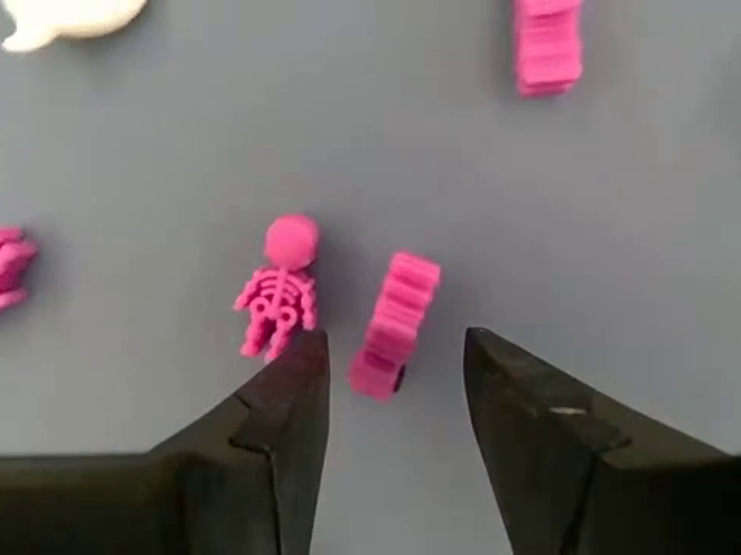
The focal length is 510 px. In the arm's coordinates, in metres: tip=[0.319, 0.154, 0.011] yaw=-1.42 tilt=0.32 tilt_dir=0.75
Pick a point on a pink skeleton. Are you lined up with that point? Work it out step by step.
Pink skeleton: at (274, 293)
Where the gripper would land: (396, 364)
Gap right in the image ~ -0.029 m
Gap up in the image ~ 0.015 m
Image right, in the arm's axes = (cos(yaw), sin(yaw)) = (cos(-1.42), sin(-1.42)) = (0.150, -0.989)
Image up, in the arm's axes = (-sin(yaw), cos(yaw)) = (0.989, 0.150)
Move = gap right * image right + gap up * image up = -0.029 * (0.150, -0.989) + 0.015 * (0.989, 0.150) = (0.010, 0.031) m
Goal = tip + move = (0.319, 0.154) + (0.010, 0.031) = (0.329, 0.185) m
Distance to move = sqrt(0.010**2 + 0.031**2) = 0.033 m
Lined up (within 0.02 m)? 0.033 >= 0.02, so no
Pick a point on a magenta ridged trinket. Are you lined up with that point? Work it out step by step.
Magenta ridged trinket: at (394, 322)
Where the gripper would land: (396, 364)
Gap right in the image ~ -0.001 m
Gap up in the image ~ 0.009 m
Image right, in the arm's axes = (cos(yaw), sin(yaw)) = (cos(-1.42), sin(-1.42)) = (0.150, -0.989)
Image up, in the arm's axes = (-sin(yaw), cos(yaw)) = (0.989, 0.150)
Move = gap right * image right + gap up * image up = -0.001 * (0.150, -0.989) + 0.009 * (0.989, 0.150) = (0.009, 0.002) m
Goal = tip + move = (0.319, 0.154) + (0.009, 0.002) = (0.328, 0.156) m
Distance to move = sqrt(0.009**2 + 0.002**2) = 0.009 m
Lined up (within 0.02 m)? 0.009 < 0.02, so yes
